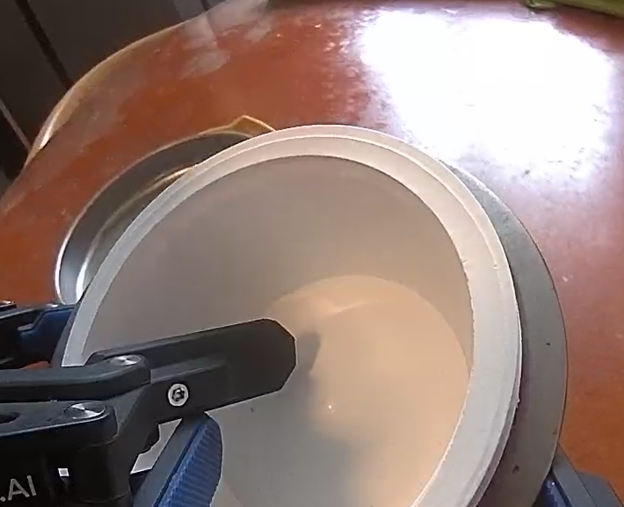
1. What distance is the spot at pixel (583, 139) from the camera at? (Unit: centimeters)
Close to 28.8 centimeters.
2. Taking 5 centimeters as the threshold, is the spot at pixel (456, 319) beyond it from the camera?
yes
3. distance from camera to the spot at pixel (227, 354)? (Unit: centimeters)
Somewhere near 12.5 centimeters.
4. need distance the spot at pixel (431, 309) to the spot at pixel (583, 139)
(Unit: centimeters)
Roughly 22.0 centimeters in a straight line.
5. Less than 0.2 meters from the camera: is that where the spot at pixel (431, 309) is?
yes
